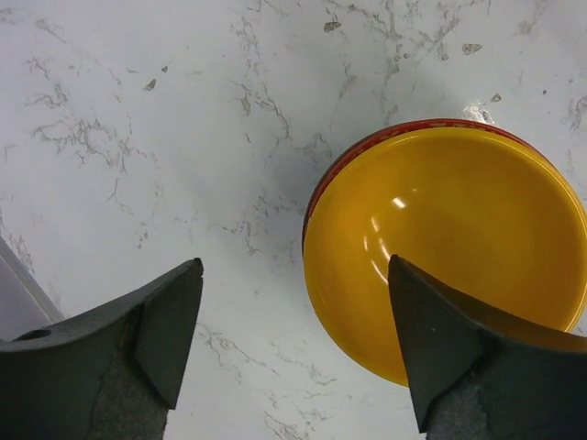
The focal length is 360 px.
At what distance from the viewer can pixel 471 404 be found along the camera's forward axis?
0.250 ft

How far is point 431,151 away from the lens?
0.158m

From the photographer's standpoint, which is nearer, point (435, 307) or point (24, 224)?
point (435, 307)

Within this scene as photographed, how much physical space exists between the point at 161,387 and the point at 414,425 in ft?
0.730

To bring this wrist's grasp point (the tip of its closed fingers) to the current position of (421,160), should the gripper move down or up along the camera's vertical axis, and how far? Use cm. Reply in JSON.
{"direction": "up", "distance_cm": 4.6}

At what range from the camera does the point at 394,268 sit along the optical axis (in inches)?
5.39

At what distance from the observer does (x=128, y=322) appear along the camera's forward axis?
0.278 ft

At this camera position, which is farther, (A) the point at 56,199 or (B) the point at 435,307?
(A) the point at 56,199

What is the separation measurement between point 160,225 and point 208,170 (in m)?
0.055

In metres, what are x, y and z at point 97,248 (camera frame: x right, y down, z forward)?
(-0.151, 0.021, 0.269)

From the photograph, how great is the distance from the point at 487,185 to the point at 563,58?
11.8cm

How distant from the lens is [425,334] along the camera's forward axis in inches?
4.10

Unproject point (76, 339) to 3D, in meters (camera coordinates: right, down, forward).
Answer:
(-0.043, 0.023, 0.068)

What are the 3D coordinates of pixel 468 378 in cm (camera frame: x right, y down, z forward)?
(3.7, 3.4, 7.8)

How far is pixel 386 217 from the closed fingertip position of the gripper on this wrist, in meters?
0.060

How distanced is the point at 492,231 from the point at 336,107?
0.395 ft

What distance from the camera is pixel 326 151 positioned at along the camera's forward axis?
0.236 metres

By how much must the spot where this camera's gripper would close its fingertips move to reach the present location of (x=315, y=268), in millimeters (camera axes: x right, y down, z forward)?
(9, 2, 9)

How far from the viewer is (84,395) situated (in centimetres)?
6.7

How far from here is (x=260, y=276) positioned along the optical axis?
25.5 cm

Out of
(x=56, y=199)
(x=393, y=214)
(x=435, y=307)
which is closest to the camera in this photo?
(x=435, y=307)

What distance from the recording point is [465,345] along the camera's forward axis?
0.079 metres

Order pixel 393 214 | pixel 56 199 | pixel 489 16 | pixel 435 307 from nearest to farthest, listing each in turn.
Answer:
1. pixel 435 307
2. pixel 393 214
3. pixel 489 16
4. pixel 56 199

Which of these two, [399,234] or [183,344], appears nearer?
[183,344]

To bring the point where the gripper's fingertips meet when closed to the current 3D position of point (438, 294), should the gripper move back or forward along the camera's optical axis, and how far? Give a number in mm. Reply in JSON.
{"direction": "back", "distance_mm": 50}

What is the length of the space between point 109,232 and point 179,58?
0.135 meters

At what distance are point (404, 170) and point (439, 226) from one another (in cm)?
3.4
